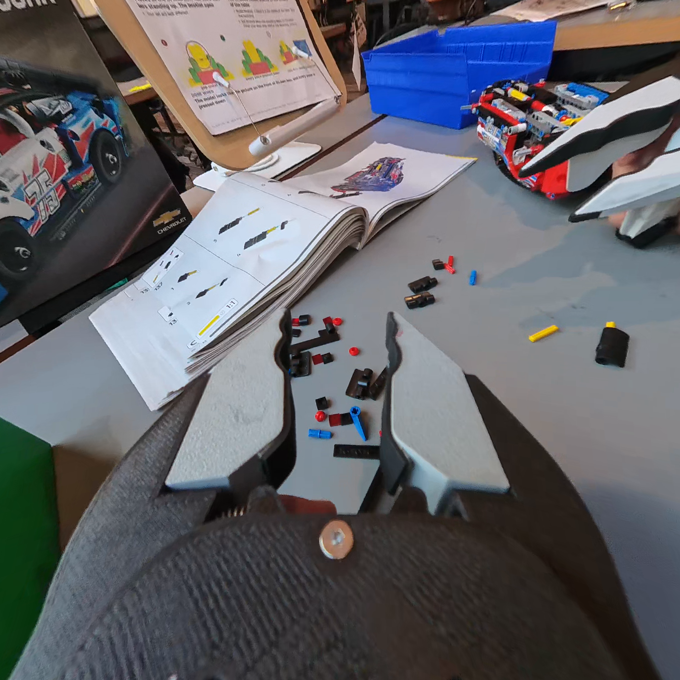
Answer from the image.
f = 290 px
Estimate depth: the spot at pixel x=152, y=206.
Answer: approximately 15.7 inches
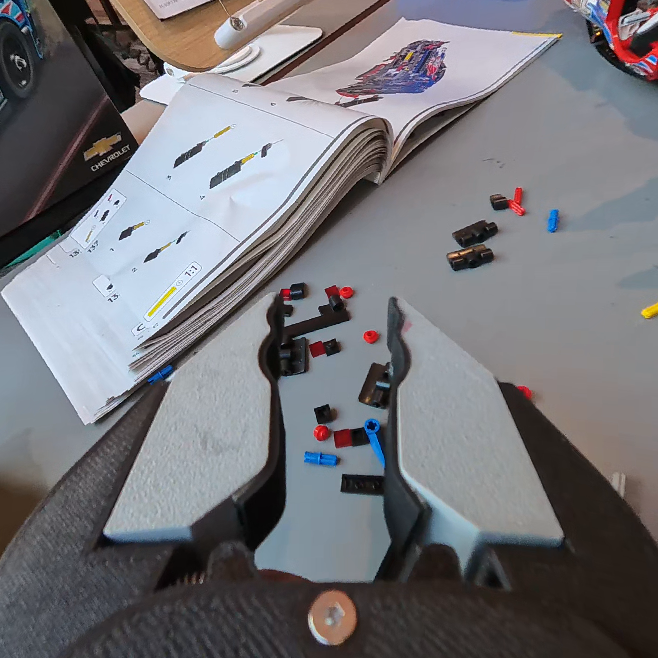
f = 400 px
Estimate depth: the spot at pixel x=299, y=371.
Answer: approximately 8.7 inches
